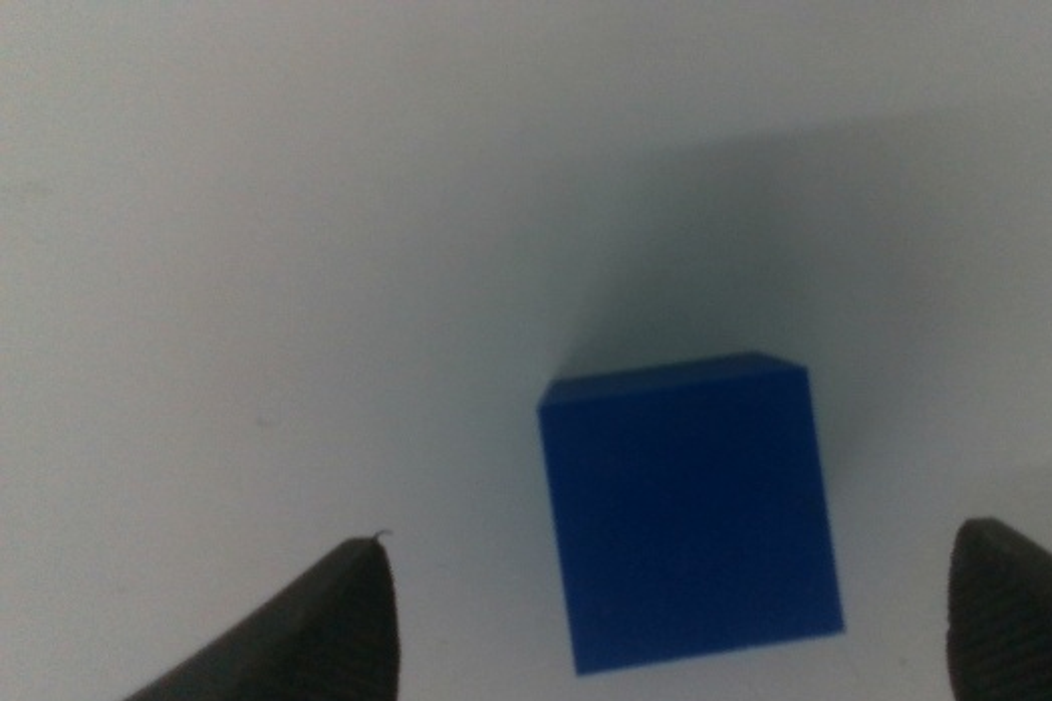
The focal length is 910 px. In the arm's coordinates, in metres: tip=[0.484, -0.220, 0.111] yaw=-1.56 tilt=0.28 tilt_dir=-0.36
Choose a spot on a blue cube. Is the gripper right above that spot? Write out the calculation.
Blue cube: at (689, 509)
Where the gripper would land: (644, 521)
Error right in the picture ≈ 0.008 m
Error up in the picture ≈ 0.002 m
Picture right, in the arm's axes = (cos(yaw), sin(yaw)) = (cos(-1.56), sin(-1.56)) = (0.011, -1.000)
Picture up, in the arm's axes = (-sin(yaw), cos(yaw)) = (1.000, 0.011)
Move = error right × picture right + error up × picture up = 0.008 × (0.011, -1.000) + 0.002 × (1.000, 0.011) = (0.002, -0.008) m
New position = tip + move = (0.484, -0.220) + (0.002, -0.008) = (0.486, -0.228) m
Distance to move = √(0.002² + (-0.008)²) = 0.008 m
Lined up (within 0.02 m)? 0.008 < 0.02, so yes
